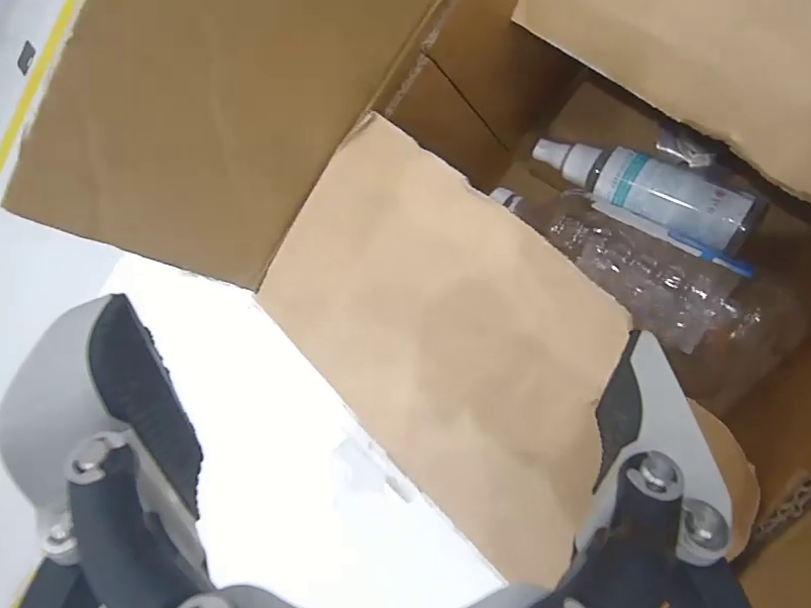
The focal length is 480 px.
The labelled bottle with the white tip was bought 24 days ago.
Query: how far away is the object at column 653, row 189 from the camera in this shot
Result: approx. 281 millimetres
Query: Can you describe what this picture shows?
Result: A two-fingered gripper is positioned over an open cardboard box with bottles and other small items inside, resting on a white surface.
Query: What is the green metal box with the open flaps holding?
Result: The box is brown cardboard, not green metal; it holds bottles.
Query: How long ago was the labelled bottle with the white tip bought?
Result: 24 days ago
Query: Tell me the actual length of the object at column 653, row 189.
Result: approx. 140 millimetres
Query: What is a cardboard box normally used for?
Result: It is used for storing, packing or shipping things.
